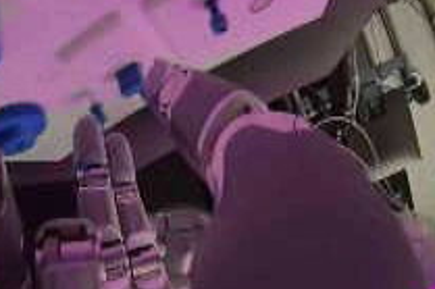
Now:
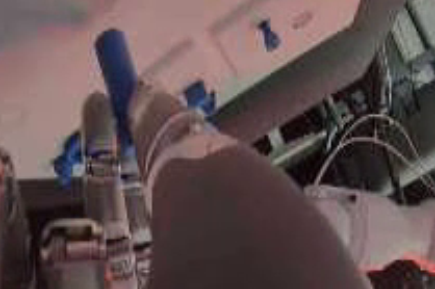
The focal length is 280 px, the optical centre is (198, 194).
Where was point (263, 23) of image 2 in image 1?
[209, 2]
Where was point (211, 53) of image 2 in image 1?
[145, 31]
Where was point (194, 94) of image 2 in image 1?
[128, 77]
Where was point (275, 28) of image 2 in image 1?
[225, 8]
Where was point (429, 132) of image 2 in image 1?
[393, 137]
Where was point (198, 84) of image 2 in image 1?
[133, 66]
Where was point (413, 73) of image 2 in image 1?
[380, 78]
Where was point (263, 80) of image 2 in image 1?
[215, 67]
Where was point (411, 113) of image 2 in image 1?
[376, 116]
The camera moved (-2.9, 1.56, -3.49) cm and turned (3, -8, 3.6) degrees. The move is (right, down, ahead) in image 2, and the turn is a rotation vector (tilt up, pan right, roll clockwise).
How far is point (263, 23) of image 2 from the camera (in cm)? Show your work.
Match in image 1: (209, 2)
Lens distortion: too large to triangulate
Estimated depth ≈ 22.0 cm
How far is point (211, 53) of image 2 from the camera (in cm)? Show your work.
Match in image 1: (145, 31)
Lens distortion: too large to triangulate
Estimated depth ≈ 23.5 cm
